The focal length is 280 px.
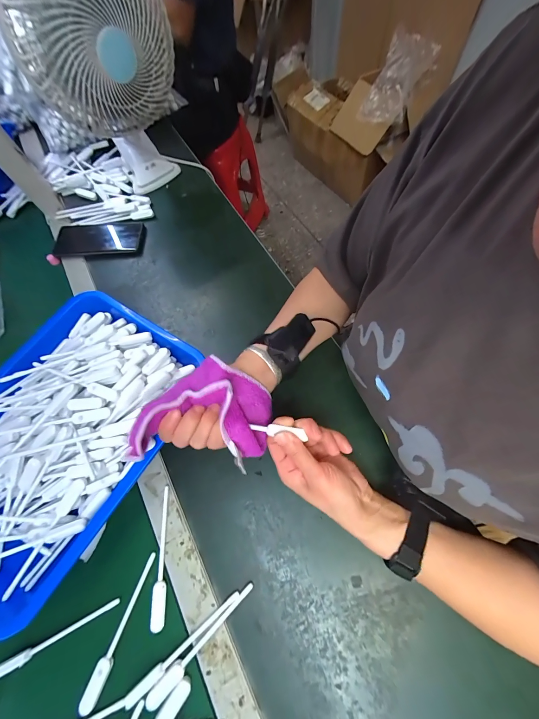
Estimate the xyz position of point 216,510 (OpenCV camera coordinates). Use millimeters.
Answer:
(-67, 192, 351)

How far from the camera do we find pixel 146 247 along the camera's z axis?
0.518 metres

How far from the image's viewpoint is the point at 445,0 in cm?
101.6

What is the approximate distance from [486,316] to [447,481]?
0.494 feet

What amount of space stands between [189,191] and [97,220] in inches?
7.57

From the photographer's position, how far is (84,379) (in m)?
0.362

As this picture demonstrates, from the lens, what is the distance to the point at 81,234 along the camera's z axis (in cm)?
53.3

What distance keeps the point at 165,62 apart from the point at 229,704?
0.820 metres

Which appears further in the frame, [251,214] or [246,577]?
[251,214]

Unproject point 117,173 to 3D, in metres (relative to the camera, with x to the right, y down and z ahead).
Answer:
(-0.322, -0.393, 0.584)

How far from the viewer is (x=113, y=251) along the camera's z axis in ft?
1.677

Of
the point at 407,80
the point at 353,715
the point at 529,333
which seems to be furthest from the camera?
the point at 407,80

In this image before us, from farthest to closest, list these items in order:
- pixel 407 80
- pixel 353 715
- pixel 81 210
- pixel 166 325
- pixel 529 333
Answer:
pixel 407 80, pixel 81 210, pixel 166 325, pixel 353 715, pixel 529 333

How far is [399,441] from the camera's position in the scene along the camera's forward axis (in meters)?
0.287

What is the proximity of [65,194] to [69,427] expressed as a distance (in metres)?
0.525

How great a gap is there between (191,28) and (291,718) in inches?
58.59

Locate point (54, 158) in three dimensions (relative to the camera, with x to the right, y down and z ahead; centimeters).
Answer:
(-47.0, -44.0, 60.6)

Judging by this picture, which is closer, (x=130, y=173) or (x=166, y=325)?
(x=166, y=325)

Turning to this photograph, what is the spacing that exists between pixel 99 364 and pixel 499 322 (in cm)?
43.1

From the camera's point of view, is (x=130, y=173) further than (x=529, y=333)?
Yes

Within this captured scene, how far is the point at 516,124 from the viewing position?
17.4 centimetres

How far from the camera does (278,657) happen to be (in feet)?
0.962

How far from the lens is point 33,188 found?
0.541 metres
